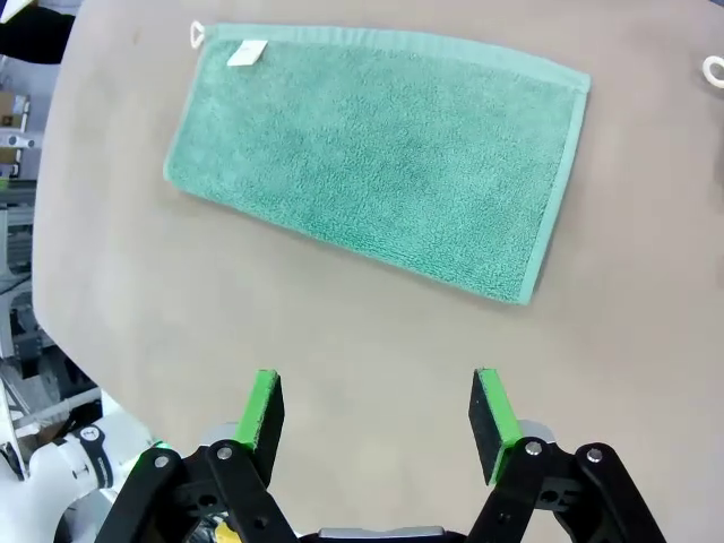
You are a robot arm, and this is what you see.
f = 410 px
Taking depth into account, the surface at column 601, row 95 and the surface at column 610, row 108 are 11 mm apart.
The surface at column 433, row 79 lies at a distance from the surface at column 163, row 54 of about 321 mm.
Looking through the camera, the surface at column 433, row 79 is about 273 mm away.
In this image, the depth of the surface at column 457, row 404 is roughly 300 mm.
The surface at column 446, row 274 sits 289 mm from the camera.
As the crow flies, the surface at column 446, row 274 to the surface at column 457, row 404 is 101 mm.
